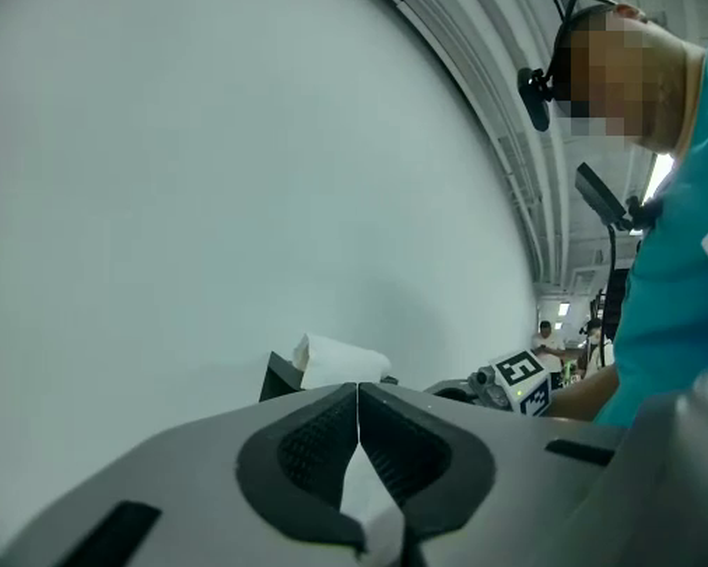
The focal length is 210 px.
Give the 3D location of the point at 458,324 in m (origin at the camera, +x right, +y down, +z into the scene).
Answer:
(0.352, 0.138, 0.665)

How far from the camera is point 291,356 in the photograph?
28.4cm

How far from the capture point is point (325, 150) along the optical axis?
33.4 cm

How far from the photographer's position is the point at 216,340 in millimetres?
220

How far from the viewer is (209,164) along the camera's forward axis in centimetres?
21.3

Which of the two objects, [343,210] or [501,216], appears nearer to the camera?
[343,210]

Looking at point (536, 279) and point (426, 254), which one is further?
point (536, 279)

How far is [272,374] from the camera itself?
9.90 inches

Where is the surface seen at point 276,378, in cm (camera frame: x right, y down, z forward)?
(-9.8, 12.1, 24.6)

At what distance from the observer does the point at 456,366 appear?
0.66 m

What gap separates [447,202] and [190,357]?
76.7 cm

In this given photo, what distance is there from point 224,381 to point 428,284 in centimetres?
49.0

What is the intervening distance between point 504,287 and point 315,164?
1.35m

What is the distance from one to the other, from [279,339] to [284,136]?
1.007 feet

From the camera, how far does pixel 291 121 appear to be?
0.29 meters

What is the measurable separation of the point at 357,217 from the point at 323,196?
0.253 feet

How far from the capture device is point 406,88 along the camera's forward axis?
55.0 cm

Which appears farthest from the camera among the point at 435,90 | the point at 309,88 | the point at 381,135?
the point at 435,90

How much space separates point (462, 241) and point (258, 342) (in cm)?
73.8

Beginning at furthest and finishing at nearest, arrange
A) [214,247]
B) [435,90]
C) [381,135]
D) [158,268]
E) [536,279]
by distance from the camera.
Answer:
[536,279], [435,90], [381,135], [214,247], [158,268]

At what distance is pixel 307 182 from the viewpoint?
311 mm

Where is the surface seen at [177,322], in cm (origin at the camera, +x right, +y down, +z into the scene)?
(-19.5, 4.4, 19.1)

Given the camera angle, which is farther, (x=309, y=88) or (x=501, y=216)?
(x=501, y=216)
